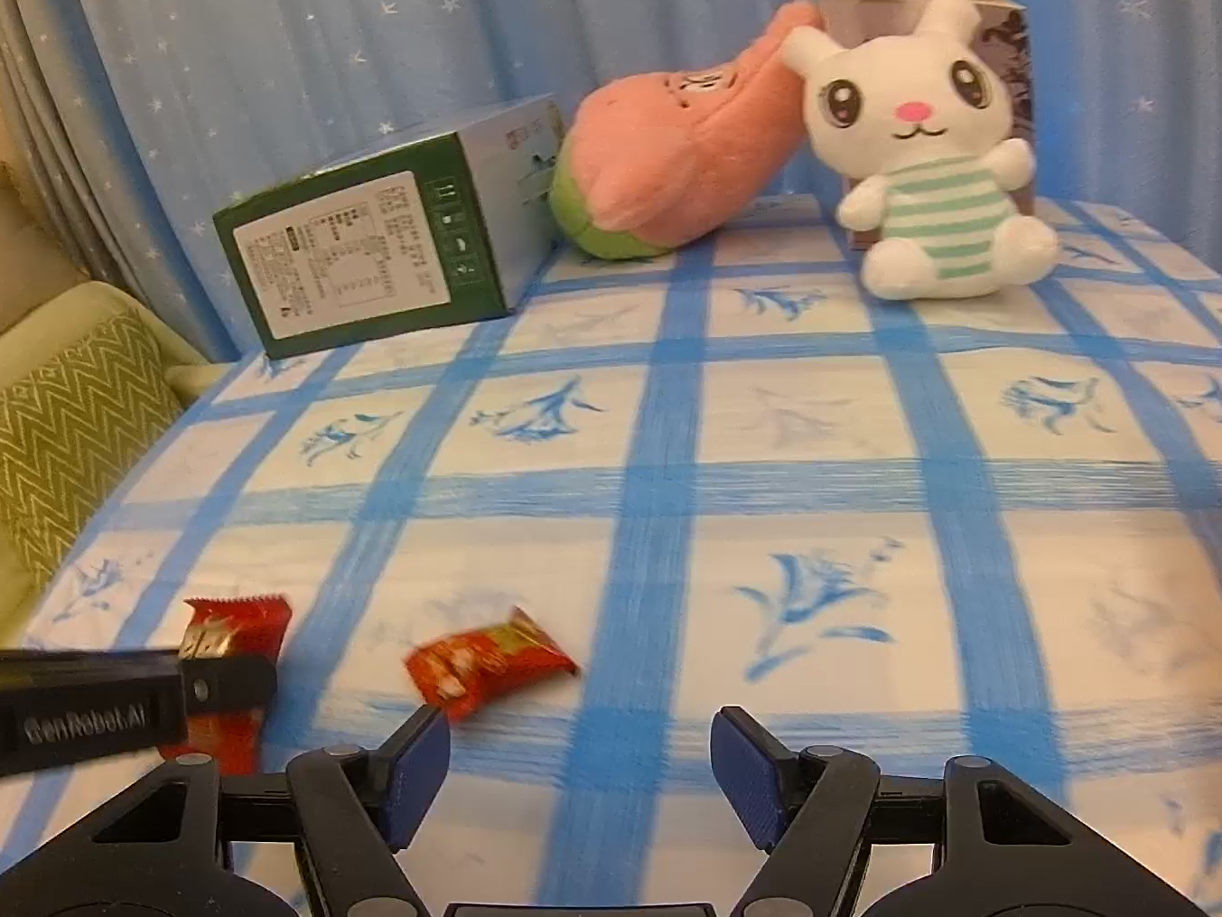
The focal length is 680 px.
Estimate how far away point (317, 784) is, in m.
0.083
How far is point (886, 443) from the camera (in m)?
0.252
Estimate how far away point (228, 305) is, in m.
1.094
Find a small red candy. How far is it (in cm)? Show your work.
Location: (486, 659)
Edge pixels: (419, 692), (551, 638)
Apparent size = sqrt((551 - 419)**2 + (692 - 638)**2) = 143 px
Physical size ~ 4.4 cm
Depth = focal length * physical size / apparent size = 680 * 4.4 / 143 = 20.9 cm
